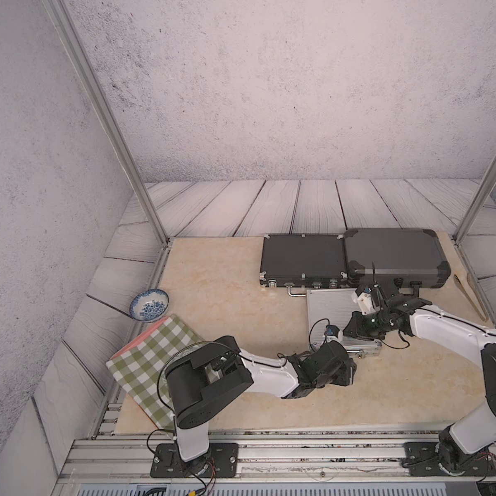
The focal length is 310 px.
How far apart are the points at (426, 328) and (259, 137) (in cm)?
72.6
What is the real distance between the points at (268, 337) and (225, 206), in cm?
51.8
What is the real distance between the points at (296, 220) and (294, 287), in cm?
28.2
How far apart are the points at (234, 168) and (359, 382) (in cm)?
77.1
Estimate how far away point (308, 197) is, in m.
1.132
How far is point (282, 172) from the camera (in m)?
1.057
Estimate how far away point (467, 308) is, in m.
1.036
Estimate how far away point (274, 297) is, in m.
1.051
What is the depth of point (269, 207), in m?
1.159
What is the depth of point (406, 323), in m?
0.655
